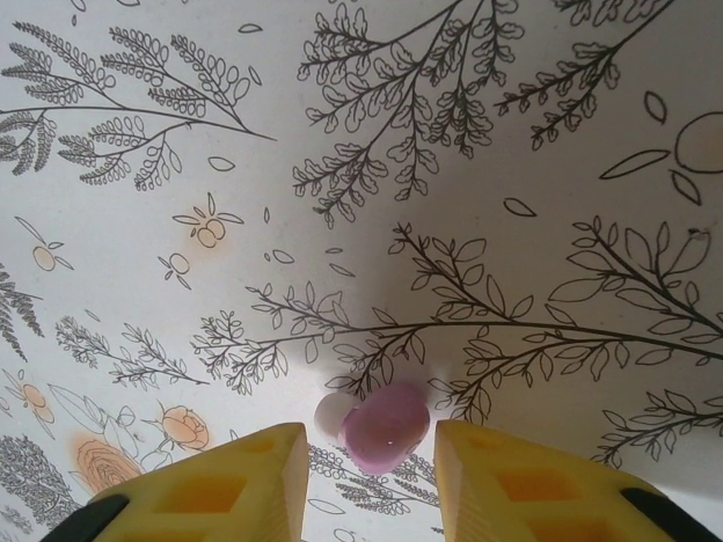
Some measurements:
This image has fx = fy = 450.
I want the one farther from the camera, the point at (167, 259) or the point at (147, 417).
The point at (147, 417)
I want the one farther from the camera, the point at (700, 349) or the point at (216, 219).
The point at (216, 219)
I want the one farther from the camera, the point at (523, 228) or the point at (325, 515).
The point at (325, 515)
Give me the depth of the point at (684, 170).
6.6 cm
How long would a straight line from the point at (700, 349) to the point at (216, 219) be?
9.7 cm
